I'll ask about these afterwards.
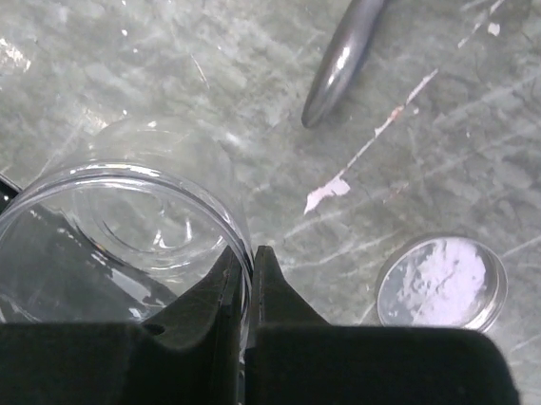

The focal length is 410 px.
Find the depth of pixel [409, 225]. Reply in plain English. Roughly 0.270 m from the viewpoint.
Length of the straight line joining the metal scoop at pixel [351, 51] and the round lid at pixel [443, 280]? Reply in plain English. I'd say 0.173 m.
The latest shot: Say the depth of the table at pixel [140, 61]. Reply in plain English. Somewhere near 0.234 m.
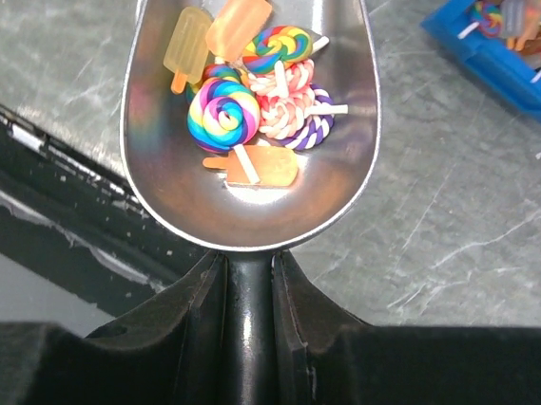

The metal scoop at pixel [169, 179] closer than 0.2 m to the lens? Yes
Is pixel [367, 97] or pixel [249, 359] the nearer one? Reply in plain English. It's pixel [249, 359].
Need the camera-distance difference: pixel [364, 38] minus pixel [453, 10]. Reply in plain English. About -0.155 m.
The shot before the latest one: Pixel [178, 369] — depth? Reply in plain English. It's about 0.047 m away.
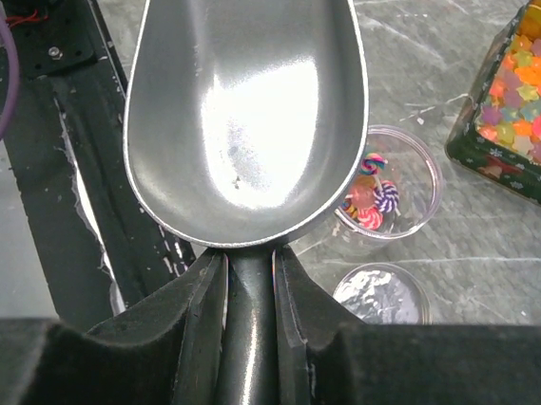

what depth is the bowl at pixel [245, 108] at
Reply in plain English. 0.151 m.
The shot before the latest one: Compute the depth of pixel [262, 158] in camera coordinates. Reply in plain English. 0.155 m from the camera.
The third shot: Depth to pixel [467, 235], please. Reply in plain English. About 0.387 m.
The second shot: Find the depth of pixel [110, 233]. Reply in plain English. Looks like 0.383 m.
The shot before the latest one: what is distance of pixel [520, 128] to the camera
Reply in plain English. I'd estimate 0.357 m.
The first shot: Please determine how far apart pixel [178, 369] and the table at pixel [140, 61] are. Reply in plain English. They're about 0.221 m apart.
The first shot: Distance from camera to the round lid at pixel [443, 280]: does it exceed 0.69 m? No
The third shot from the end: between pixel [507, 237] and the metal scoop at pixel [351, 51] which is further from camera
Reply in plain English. It's pixel [507, 237].
